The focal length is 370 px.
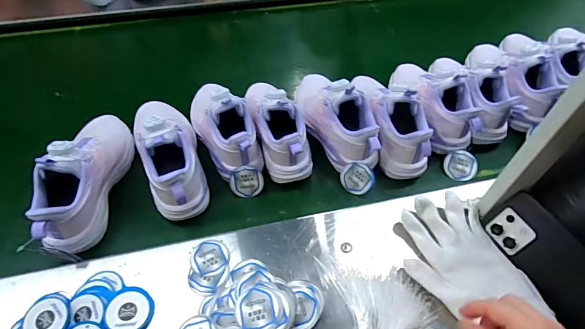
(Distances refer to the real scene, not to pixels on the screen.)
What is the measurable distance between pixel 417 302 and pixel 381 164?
0.710 ft

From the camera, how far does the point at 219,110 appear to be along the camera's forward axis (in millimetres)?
518

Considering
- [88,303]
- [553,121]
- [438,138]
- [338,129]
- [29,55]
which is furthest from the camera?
[29,55]

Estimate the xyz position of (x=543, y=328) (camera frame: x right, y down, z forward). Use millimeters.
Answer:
(197, 128, 291)

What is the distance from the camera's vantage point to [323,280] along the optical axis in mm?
449

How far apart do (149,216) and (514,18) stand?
2.720 feet

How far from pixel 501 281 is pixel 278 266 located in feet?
0.862

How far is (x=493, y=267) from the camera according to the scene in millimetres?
448

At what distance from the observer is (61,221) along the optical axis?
17.32 inches

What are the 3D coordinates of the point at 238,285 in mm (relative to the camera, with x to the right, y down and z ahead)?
(-63, 142, 434)

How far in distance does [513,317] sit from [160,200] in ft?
1.363

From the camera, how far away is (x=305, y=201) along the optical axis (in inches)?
21.52

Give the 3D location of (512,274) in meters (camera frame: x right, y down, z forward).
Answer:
(0.260, 0.130, 0.437)

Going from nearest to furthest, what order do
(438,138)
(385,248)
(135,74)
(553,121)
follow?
1. (553,121)
2. (385,248)
3. (438,138)
4. (135,74)

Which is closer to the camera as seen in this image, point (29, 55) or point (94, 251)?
point (94, 251)

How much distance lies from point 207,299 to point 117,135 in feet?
0.927

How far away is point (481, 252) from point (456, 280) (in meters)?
0.056

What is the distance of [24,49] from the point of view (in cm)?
76.5

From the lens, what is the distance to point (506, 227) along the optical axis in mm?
470

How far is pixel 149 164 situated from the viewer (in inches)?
19.08

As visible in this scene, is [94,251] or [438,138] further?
[438,138]

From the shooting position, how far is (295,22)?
857mm
